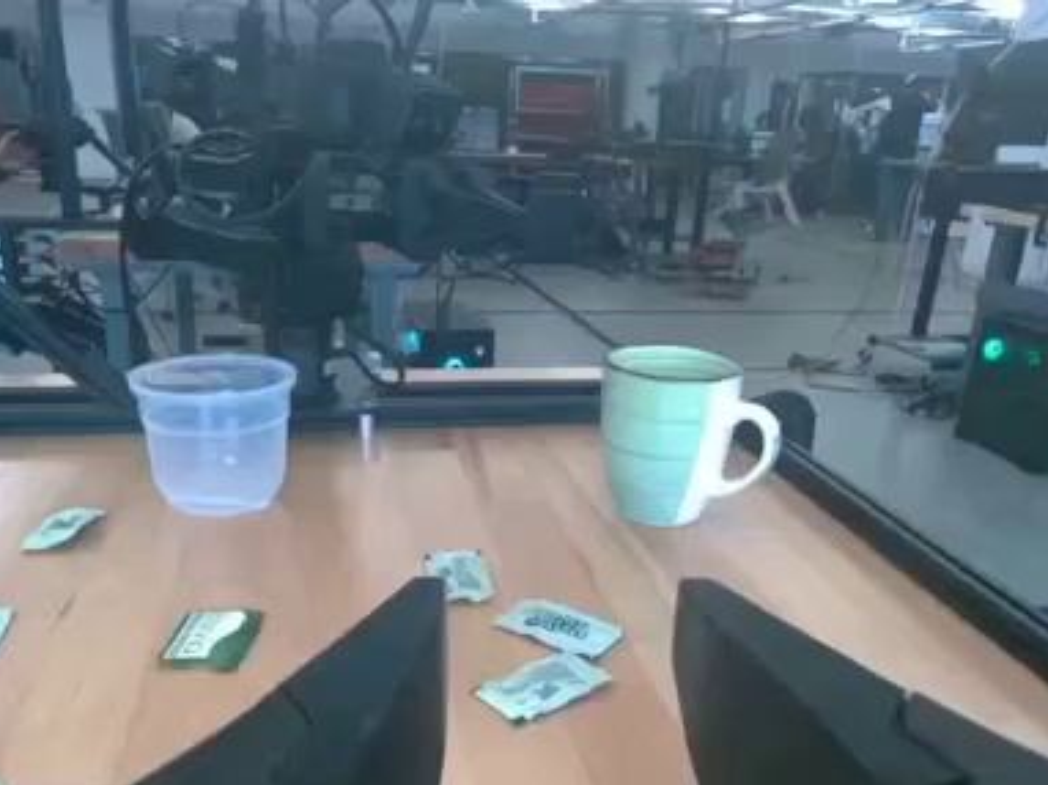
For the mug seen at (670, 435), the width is 11 centimeters.
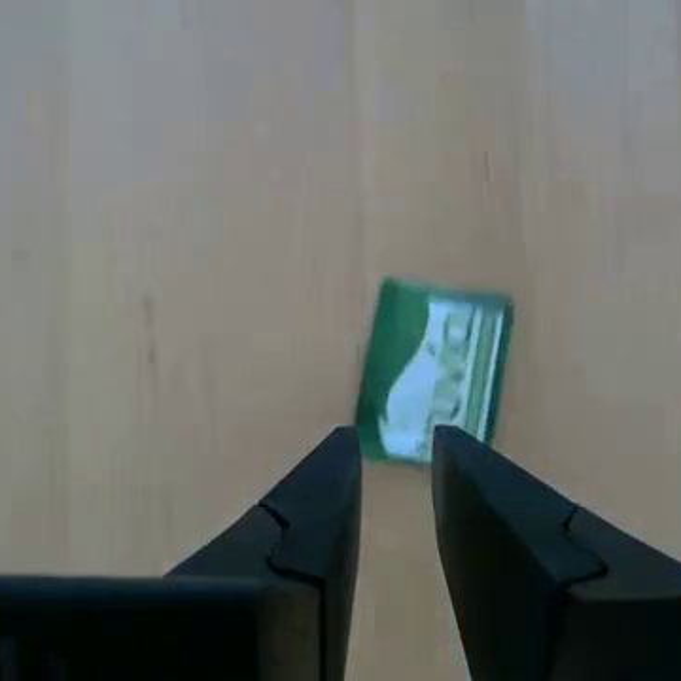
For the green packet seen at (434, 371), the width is 4 centimeters.
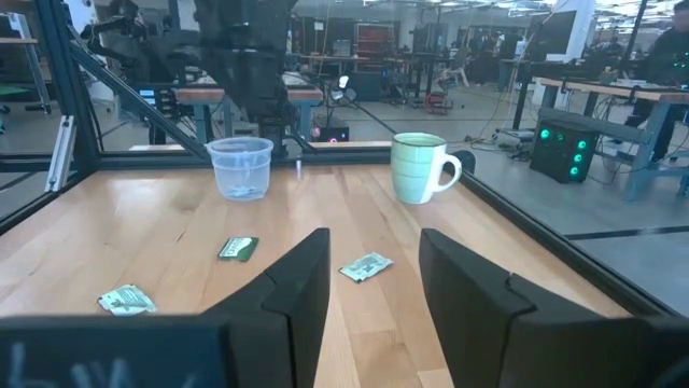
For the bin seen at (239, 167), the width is 9 centimeters.
